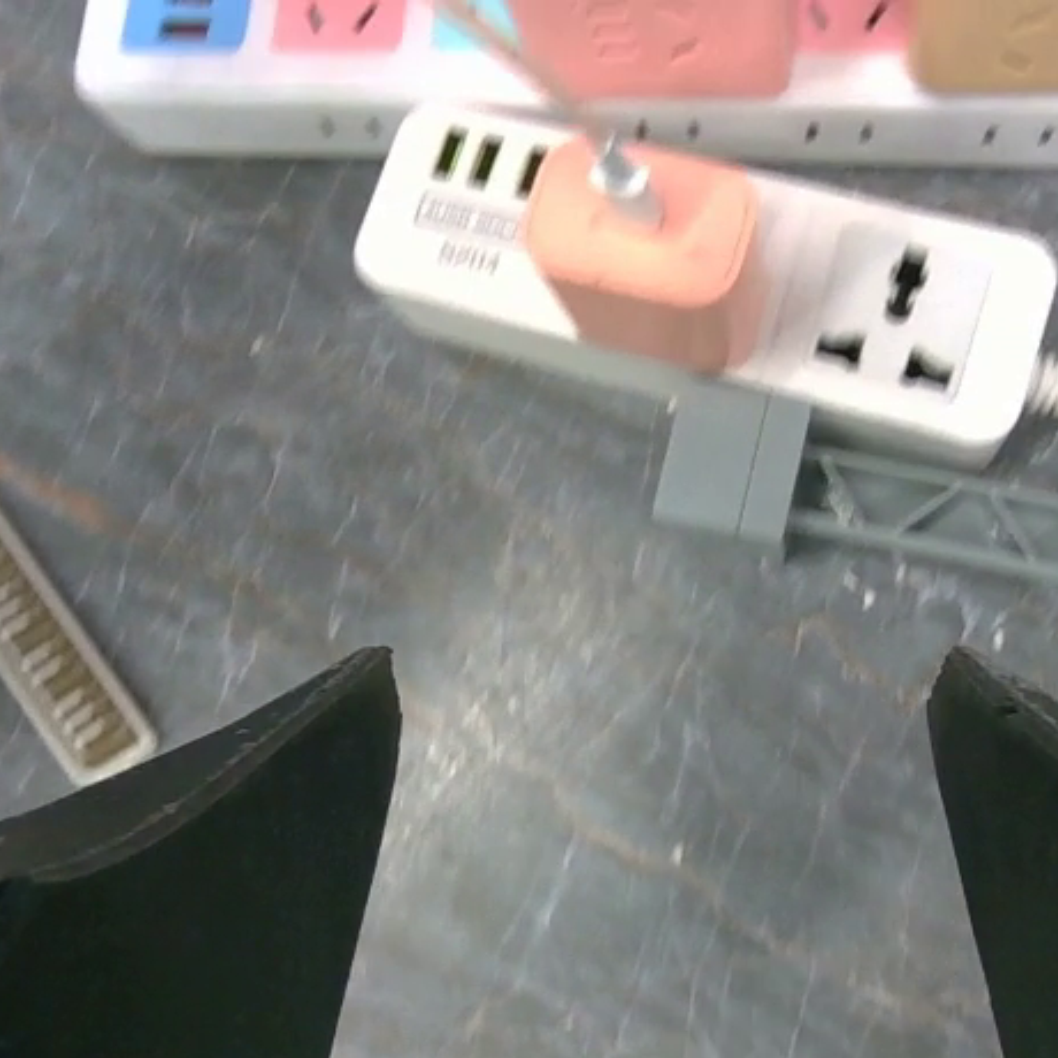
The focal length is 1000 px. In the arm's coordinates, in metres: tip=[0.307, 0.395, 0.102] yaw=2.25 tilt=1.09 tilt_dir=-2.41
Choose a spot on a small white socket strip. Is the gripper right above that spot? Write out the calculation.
Small white socket strip: pixel (902, 311)
Going straight down, the gripper lands at: (707, 698)
Offset right in the picture ≈ 0.046 m
Offset up in the picture ≈ 0.081 m
Picture right, in the arm's axes = (cos(yaw), sin(yaw)) = (cos(2.25), sin(2.25)) = (-0.628, 0.778)
Picture up, in the arm's axes = (-sin(yaw), cos(yaw)) = (-0.778, -0.628)
Move = offset right × picture right + offset up × picture up = 0.046 × (-0.628, 0.778) + 0.081 × (-0.778, -0.628) = (-0.092, -0.015) m
Target = tip + move = (0.307, 0.395) + (-0.092, -0.015) = (0.215, 0.380) m
Length of the move = √((-0.092)² + (-0.015)²) = 0.093 m
Lined up (within 0.02 m)? 0.093 ≥ 0.02, so no
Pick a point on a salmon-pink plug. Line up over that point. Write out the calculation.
Salmon-pink plug: pixel (642, 256)
Going straight down, the gripper lands at: (707, 698)
Offset right in the picture ≈ -0.005 m
Offset up in the picture ≈ 0.075 m
Picture right, in the arm's axes = (cos(yaw), sin(yaw)) = (cos(2.25), sin(2.25)) = (-0.628, 0.778)
Picture up, in the arm's axes = (-sin(yaw), cos(yaw)) = (-0.778, -0.628)
Move = offset right × picture right + offset up × picture up = -0.005 × (-0.628, 0.778) + 0.075 × (-0.778, -0.628) = (-0.055, -0.051) m
Target = tip + move = (0.307, 0.395) + (-0.055, -0.051) = (0.252, 0.344) m
Length of the move = √((-0.055)² + (-0.051)²) = 0.075 m
Lined up already (within 0.02 m)? 0.075 ≥ 0.02, so no
